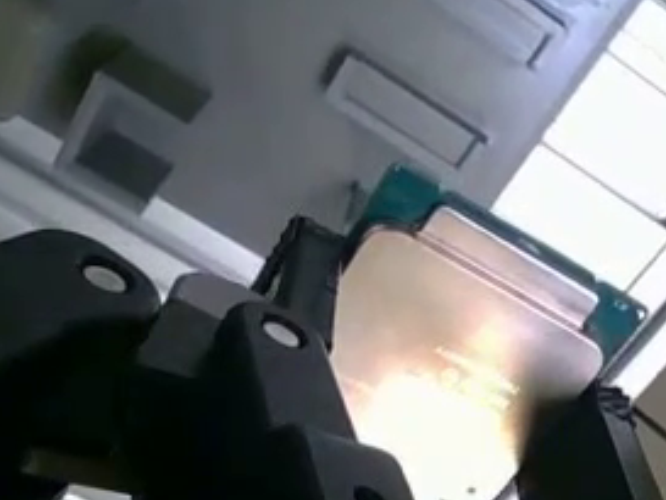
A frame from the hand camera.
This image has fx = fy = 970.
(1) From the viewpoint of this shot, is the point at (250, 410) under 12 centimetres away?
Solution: yes
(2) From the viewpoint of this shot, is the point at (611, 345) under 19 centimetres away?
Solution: yes
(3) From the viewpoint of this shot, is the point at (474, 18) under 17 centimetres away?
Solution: no
